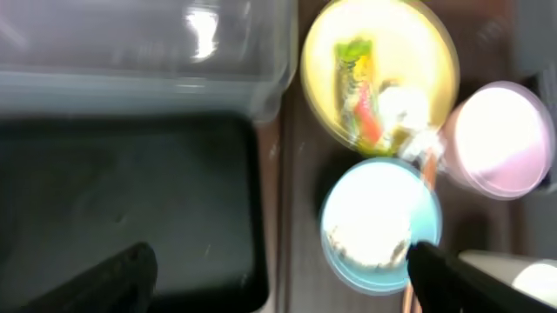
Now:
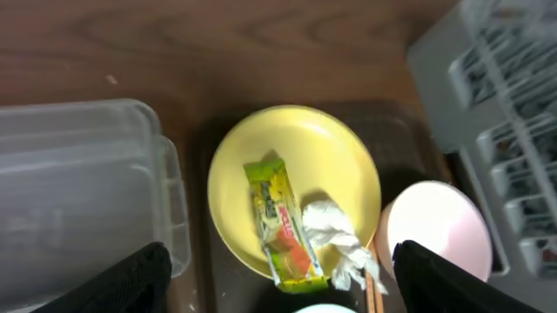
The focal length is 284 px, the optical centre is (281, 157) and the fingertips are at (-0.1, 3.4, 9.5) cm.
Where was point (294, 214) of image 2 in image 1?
[373, 94]
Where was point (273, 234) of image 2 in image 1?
[351, 107]
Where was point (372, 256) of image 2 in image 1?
[439, 138]
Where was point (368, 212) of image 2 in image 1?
[438, 108]
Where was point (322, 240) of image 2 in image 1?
[394, 120]
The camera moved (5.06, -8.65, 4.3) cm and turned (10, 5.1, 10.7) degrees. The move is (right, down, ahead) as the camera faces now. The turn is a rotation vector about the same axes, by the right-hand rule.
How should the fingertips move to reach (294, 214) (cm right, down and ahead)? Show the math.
In image 1: (373, 94)
Lens distortion: small
With the camera's turn undone = (373, 94) rotated by (-10, -5.1, -10.7) degrees = (336, 132)
Shift in y = 132 − 214 = -82 px
Pixels from centre = 132 − 157 = -25 px
Depth = (focal length × move down − pixels from centre × move ahead) ÷ shift = (284 × (-8.65) − (-25) × 4.3) ÷ (-82) = (-2456.6 − (-107.5)) ÷ (-82) = -2349.1 ÷ (-82) = 28.6 cm
Right of the camera = (x − centre x) × depth ÷ focal length = (294 − 281) × 28.6 ÷ 284 = 1.3 cm
Down from the camera = (y − centre y) × depth ÷ focal length = (214 − 157) × 28.6 ÷ 284 = 5.7 cm
Offset = (right, down, depth) − fingertips = (1.3, 5.7, 28.6) − (-0.1, 3.4, 9.5) = (1.4, 2.3, 19.1) cm
Between the fingers? no
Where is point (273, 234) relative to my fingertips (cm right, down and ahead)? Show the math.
In image 1: (351, 107)
Lens distortion: small
With the camera's turn undone = (351, 107) rotated by (-10, -5.1, -10.7) degrees = (318, 148)
Shift in y = 148 − 234 = -86 px
Pixels from centre = 148 − 157 = -9 px
Depth = (focal length × move down − pixels from centre × move ahead) ÷ shift = (284 × (-8.65) − (-9) × 4.3) ÷ (-86) = (-2456.6 − (-38.7)) ÷ (-86) = -2417.9 ÷ (-86) = 28.1 cm
Right of the camera = (x − centre x) × depth ÷ focal length = (273 − 281) × 28.1 ÷ 284 = -0.8 cm
Down from the camera = (y − centre y) × depth ÷ focal length = (234 − 157) × 28.1 ÷ 284 = 7.6 cm
Offset = (right, down, depth) − fingertips = (-0.8, 7.6, 28.1) − (-0.1, 3.4, 9.5) = (-0.7, 4.2, 18.6) cm
Between the fingers? no
